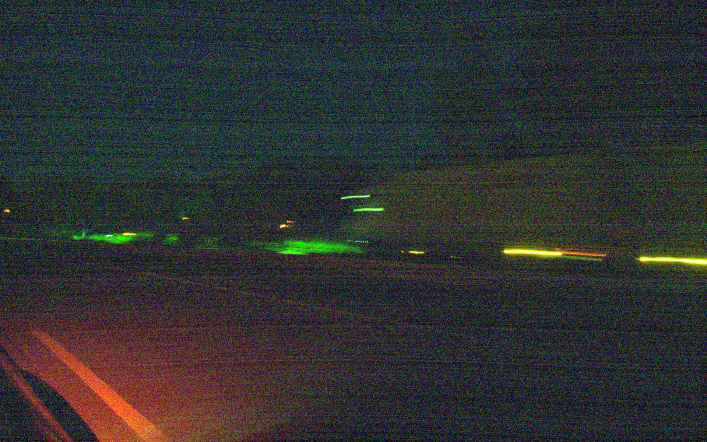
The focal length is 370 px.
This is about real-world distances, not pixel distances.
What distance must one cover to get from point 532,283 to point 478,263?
1017mm

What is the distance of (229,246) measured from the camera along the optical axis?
10659 mm

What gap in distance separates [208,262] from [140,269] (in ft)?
10.5

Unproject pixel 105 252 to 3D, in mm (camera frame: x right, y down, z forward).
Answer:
(-11660, 1532, 17686)

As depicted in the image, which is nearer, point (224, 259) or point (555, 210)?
point (224, 259)

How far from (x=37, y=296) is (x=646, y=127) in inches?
857

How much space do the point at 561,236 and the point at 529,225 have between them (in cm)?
100

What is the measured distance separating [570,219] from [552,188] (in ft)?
3.68

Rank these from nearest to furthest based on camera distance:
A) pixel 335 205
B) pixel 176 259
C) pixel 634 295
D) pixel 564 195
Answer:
pixel 634 295 → pixel 564 195 → pixel 176 259 → pixel 335 205

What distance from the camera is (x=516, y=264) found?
544 cm

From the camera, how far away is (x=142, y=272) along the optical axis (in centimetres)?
1199

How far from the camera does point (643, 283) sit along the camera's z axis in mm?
4398

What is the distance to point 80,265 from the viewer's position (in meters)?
14.7

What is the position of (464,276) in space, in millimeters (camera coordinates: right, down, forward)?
(1897, 898, 5972)

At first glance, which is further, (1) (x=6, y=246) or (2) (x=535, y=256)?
(1) (x=6, y=246)

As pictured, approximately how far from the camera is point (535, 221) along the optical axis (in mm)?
12348

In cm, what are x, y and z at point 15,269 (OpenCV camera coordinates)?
(-1283, 184, 1418)

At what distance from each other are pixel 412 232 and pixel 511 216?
4.07 meters

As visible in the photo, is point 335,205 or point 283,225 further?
point 335,205

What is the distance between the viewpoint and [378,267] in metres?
7.08

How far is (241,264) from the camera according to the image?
10621 mm

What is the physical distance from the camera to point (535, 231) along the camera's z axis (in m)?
12.3

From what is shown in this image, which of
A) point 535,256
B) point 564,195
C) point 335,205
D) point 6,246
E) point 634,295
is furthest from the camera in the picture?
point 335,205
